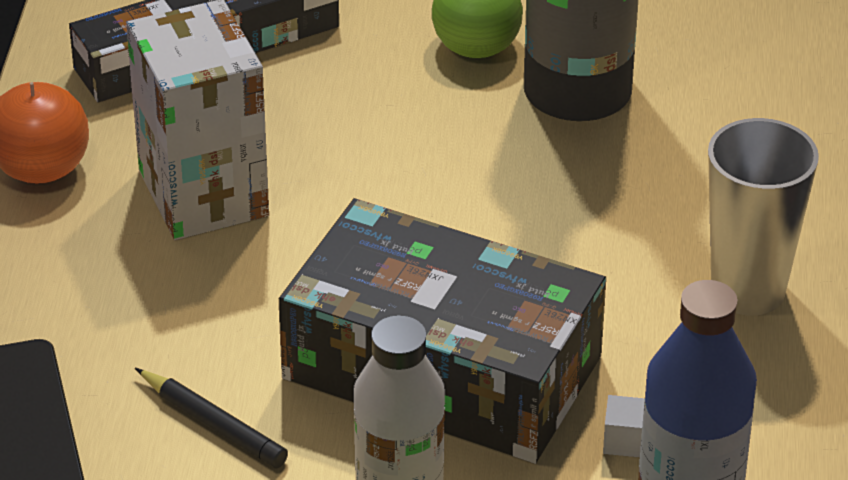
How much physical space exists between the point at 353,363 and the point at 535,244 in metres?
0.190

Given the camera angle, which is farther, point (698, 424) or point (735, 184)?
point (735, 184)

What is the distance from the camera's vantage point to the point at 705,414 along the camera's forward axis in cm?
150.0

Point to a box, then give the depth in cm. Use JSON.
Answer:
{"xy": [471, 311], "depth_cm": 165.7}

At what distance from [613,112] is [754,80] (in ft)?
0.353

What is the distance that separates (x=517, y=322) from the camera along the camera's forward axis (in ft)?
5.414

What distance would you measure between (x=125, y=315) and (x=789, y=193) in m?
0.424

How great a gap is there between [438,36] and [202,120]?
252 mm

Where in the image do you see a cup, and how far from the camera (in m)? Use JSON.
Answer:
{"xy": [758, 207], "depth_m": 1.685}

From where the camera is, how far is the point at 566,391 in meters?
1.674

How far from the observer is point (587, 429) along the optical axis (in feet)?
5.511

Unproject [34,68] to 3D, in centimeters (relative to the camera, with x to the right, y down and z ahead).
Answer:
(-27.3, -12.0, 194.3)

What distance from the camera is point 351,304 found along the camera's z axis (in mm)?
1662

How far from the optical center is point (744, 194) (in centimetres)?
168.0

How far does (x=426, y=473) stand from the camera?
1.578 meters

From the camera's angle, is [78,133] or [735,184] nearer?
[735,184]

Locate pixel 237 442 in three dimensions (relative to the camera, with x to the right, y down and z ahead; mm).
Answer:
(-112, 121, 1661)

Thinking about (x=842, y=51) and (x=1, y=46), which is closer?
(x=842, y=51)

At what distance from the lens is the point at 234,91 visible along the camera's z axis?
1747mm
